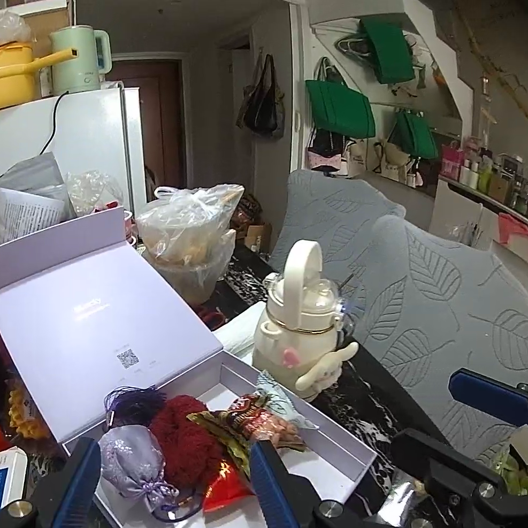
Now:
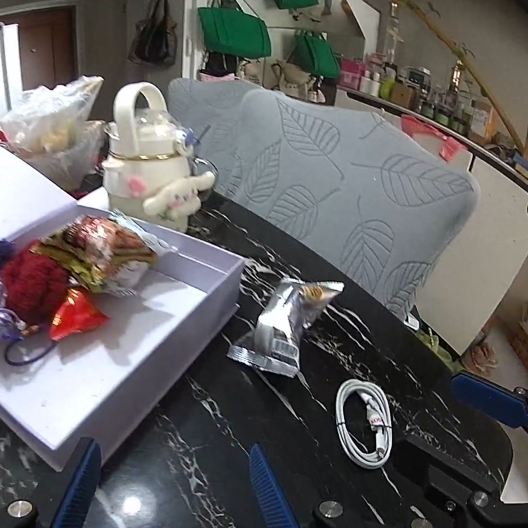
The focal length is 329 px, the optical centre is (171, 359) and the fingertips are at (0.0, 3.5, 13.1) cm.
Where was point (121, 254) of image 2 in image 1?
[279, 446]
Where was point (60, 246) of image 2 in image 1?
[221, 426]
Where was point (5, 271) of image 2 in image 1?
[156, 426]
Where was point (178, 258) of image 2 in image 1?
[319, 435]
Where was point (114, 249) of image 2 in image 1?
[276, 444]
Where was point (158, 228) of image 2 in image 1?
[305, 404]
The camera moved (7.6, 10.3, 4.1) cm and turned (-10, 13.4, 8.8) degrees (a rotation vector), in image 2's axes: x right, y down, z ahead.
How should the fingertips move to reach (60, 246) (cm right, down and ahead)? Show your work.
Same point in image 1: (221, 426)
Lens distortion: too large to triangulate
Depth: about 25.8 cm
Right of the camera: about -9.5 cm
Down from the camera: about -9.6 cm
From the fingertips = (right, down, depth) - fingertips = (-9.5, -9.6, 25.8) - (0.0, 3.5, 13.1) = (-9.5, -13.1, 12.7) cm
Between the fingers? no
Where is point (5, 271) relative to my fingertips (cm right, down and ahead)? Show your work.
Same point in image 1: (156, 426)
Lens distortion: too large to triangulate
Depth: about 27.4 cm
Right of the camera: about -15.7 cm
Down from the camera: about -8.3 cm
From the fingertips = (right, down, depth) - fingertips = (-15.7, -8.3, 27.4) - (0.0, 3.5, 13.1) = (-15.7, -11.8, 14.3) cm
Between the fingers? no
